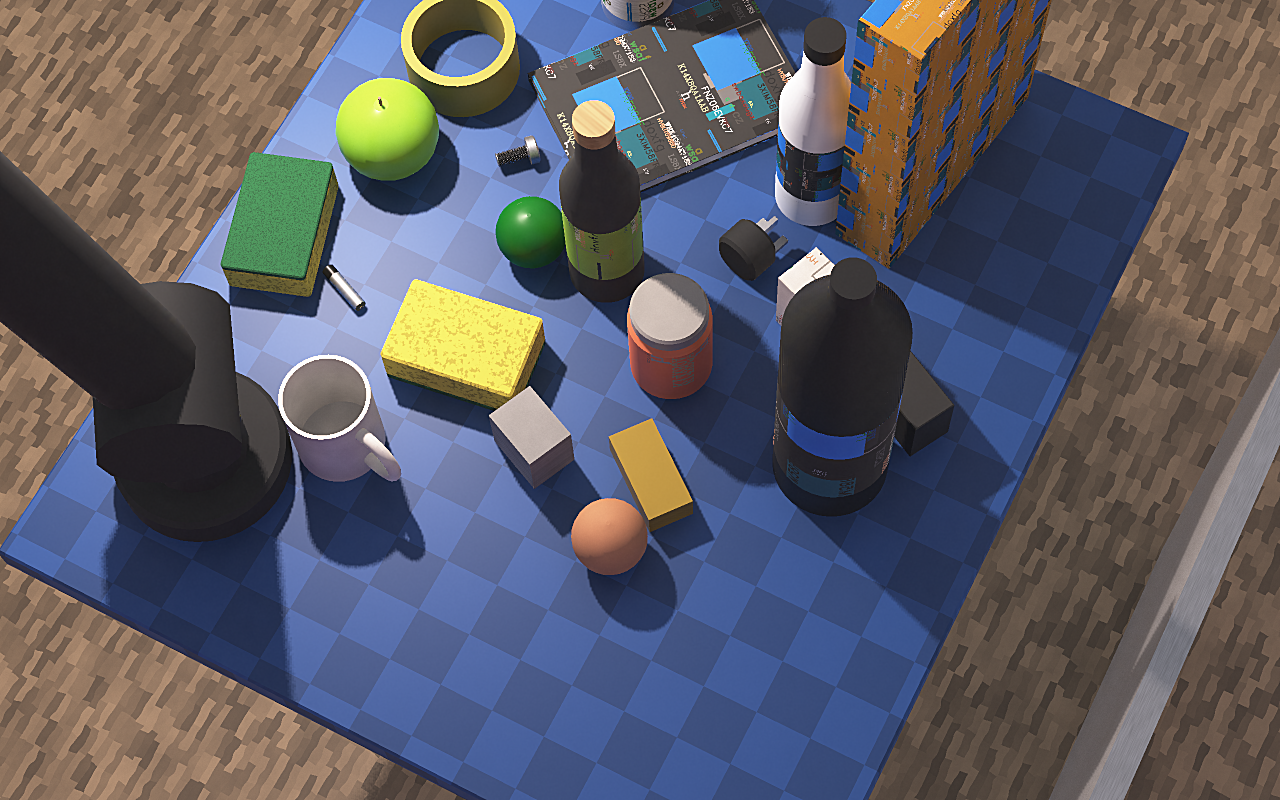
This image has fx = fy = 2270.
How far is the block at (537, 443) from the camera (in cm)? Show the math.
True span ≈ 6.5 cm
Edges: (505, 404), (559, 469)
Span in pixels = sqrt((559 - 505)^2 + (469 - 404)^2) = 85 px
Depth = focal length * true span / span in pixels = 2270 * 6.5 / 85 = 173.6 cm
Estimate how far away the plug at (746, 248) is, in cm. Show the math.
True span ≈ 5.2 cm
Edges: (728, 266), (777, 222)
Span in pixels = sqrt((777 - 728)^2 + (266 - 222)^2) = 66 px
Depth = focal length * true span / span in pixels = 2270 * 5.2 / 66 = 178.8 cm
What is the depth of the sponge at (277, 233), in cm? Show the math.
True span ≈ 11.1 cm
Edges: (263, 290), (296, 158)
Span in pixels = sqrt((296 - 263)^2 + (290 - 158)^2) = 136 px
Depth = focal length * true span / span in pixels = 2270 * 11.1 / 136 = 185.3 cm
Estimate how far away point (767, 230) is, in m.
1.780
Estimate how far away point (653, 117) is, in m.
1.844
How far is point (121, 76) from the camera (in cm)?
287.9
